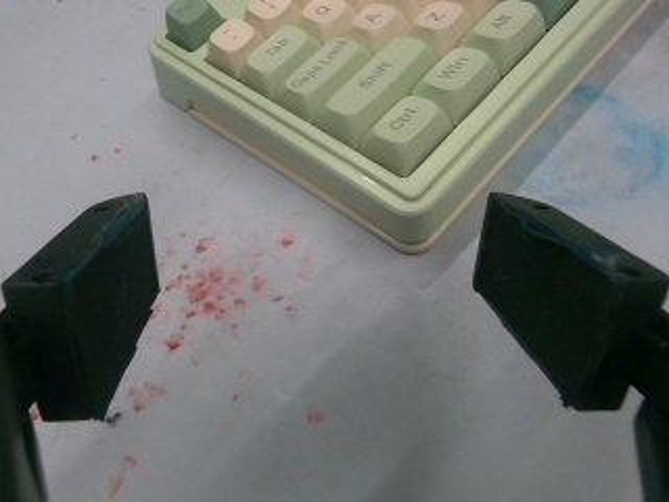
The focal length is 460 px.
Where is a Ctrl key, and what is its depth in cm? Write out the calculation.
Location: (414, 126)
Edge pixels: (378, 164), (434, 104)
Span in pixels = sqrt((434 - 378)**2 + (164 - 104)**2) = 82 px
True span ~ 2.3 cm
Distance from the camera = focal length * true span / span in pixels = 460 * 2.3 / 82 = 12.9 cm
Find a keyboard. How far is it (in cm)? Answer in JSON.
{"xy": [385, 97], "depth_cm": 13.6}
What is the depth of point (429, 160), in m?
0.13
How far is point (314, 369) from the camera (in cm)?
13.1
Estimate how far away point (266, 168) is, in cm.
17.5
